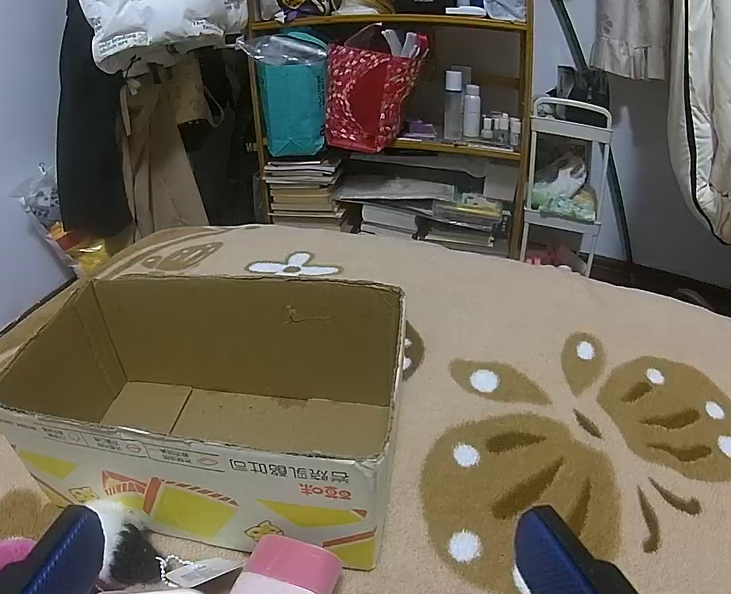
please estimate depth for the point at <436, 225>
~130 cm.
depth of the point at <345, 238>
~67 cm.
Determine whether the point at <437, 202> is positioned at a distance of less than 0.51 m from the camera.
No.
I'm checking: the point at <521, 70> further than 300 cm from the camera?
No.
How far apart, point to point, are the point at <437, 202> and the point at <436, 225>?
~7 cm.
